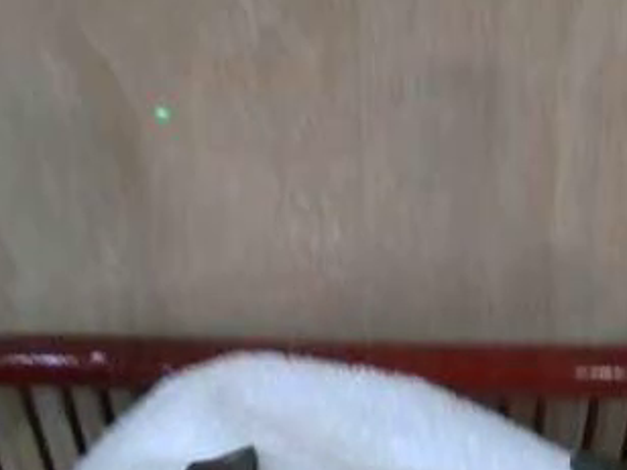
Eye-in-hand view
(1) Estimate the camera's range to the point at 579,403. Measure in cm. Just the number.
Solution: 26.0
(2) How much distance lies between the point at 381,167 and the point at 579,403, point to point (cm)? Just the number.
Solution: 11.2
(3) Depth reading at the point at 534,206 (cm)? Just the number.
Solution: 24.2
